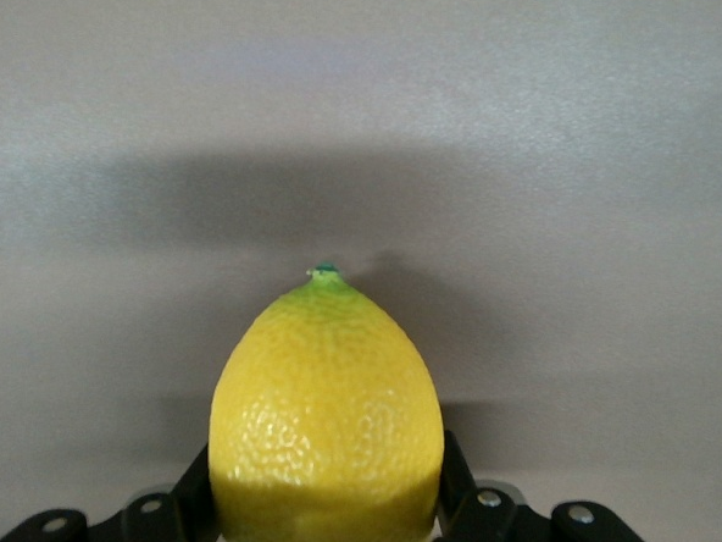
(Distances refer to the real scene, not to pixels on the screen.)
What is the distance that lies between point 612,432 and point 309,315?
11.2 centimetres

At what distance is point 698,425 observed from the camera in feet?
0.50

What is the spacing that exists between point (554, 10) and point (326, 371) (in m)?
0.11

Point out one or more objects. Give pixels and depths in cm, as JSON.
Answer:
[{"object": "lemon", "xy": [325, 427], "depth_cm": 10.4}]

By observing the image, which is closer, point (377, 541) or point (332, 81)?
point (377, 541)

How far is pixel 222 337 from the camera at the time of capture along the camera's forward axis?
0.16 metres

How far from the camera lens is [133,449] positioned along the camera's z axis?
17.3cm

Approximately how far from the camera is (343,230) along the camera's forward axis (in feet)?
0.48

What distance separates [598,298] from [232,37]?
135 millimetres

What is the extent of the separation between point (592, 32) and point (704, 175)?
0.172 ft

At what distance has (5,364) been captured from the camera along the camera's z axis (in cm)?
17.0

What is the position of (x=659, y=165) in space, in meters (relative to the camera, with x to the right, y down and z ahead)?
(0.086, -0.031, 0.135)

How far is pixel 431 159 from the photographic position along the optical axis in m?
0.14

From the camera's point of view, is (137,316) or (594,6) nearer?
(594,6)

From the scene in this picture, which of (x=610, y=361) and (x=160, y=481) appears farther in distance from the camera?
(x=160, y=481)

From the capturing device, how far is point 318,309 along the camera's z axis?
0.399 ft

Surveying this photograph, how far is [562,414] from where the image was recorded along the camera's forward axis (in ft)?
0.51

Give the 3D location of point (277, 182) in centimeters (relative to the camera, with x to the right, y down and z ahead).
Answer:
(-2.6, -2.7, 14.6)
